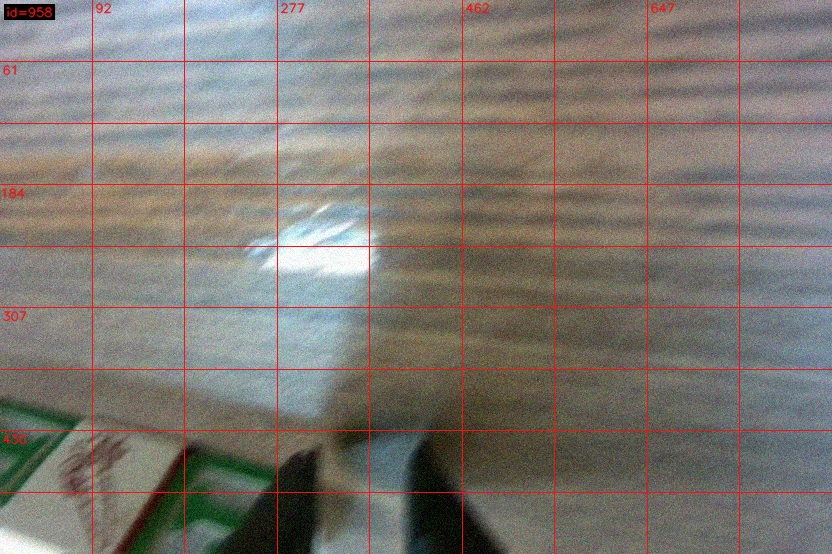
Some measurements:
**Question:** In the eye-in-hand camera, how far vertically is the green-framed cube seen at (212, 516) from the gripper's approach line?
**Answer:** down 0.012 metres

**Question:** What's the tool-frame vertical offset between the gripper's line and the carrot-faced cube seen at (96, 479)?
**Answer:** down 0.013 metres

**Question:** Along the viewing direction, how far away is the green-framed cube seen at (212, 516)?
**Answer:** 0.102 metres

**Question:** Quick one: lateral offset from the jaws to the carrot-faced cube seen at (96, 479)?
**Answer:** left 0.057 metres

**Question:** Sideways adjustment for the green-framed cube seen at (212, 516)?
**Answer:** left 0.030 metres

